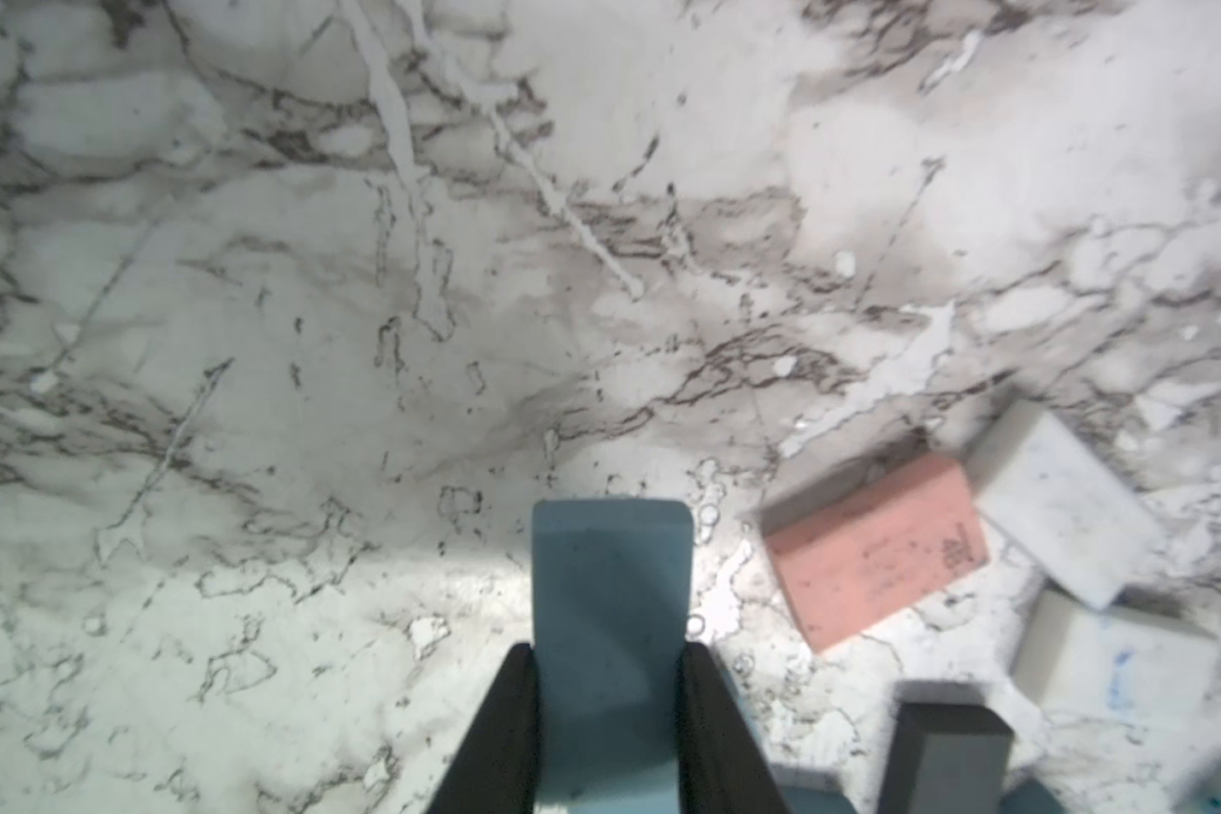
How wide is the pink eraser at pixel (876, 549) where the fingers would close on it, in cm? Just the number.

2.4

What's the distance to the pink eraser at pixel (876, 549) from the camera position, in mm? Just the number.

117

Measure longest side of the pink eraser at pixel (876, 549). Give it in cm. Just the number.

4.2

